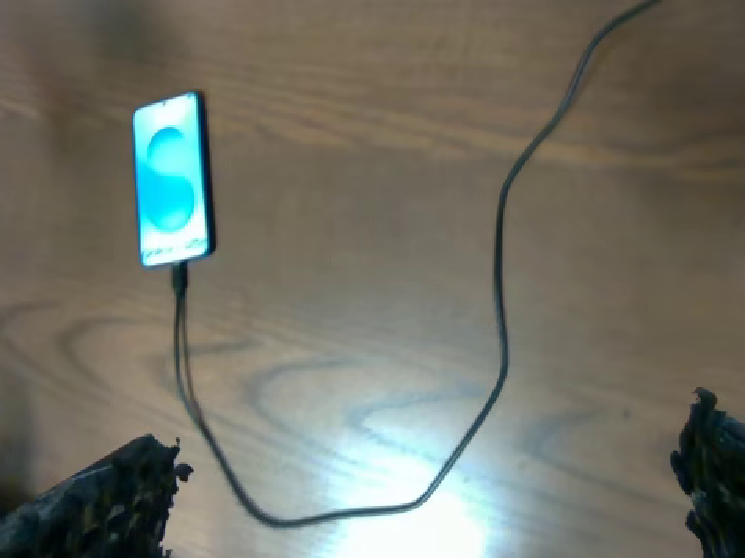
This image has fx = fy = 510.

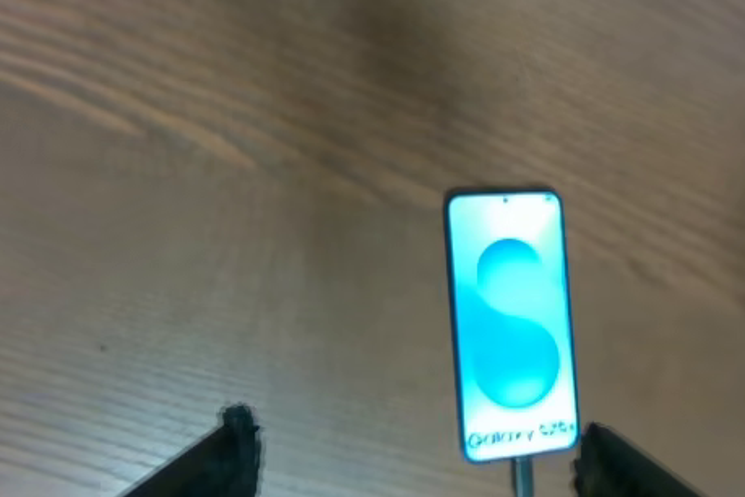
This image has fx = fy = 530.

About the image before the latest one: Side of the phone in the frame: left.
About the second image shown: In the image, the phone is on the right.
